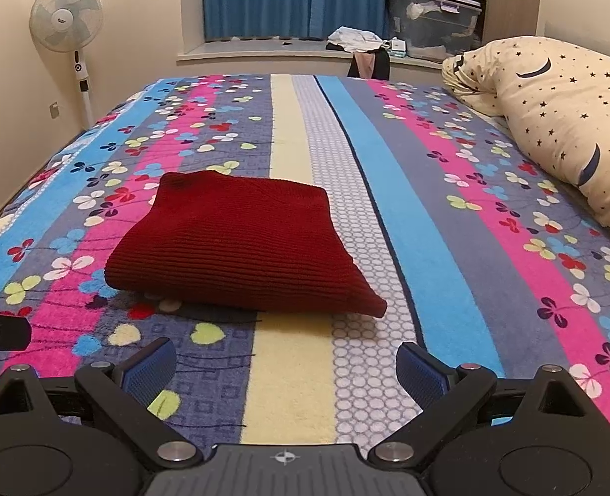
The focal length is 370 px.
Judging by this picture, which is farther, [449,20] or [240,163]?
[449,20]

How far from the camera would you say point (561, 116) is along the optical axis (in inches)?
31.85

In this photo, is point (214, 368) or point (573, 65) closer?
point (214, 368)

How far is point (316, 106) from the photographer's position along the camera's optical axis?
1198 millimetres

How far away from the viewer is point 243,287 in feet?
1.380

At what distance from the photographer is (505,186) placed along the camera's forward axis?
833mm

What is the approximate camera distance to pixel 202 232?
44.3 cm

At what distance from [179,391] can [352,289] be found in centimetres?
22.1

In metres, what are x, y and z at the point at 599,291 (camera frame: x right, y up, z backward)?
(0.555, -0.075, -0.529)

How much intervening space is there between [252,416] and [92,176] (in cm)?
68.7

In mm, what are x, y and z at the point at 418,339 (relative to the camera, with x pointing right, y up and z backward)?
(142, -113, -436)

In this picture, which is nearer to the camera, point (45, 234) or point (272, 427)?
point (272, 427)

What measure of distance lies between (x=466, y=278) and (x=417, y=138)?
24.36 inches

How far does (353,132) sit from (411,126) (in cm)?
22.8

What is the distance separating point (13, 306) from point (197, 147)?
0.599m

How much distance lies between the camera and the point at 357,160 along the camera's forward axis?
859 mm

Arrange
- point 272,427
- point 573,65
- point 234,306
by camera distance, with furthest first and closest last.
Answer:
point 573,65 → point 234,306 → point 272,427

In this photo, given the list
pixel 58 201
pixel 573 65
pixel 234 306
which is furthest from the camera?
pixel 573 65

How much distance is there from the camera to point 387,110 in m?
1.245

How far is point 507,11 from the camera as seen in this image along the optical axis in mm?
1706

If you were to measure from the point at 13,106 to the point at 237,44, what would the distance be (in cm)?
152.0

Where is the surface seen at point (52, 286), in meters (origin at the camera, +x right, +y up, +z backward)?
(-0.381, -0.056, -0.464)

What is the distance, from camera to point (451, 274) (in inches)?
21.32
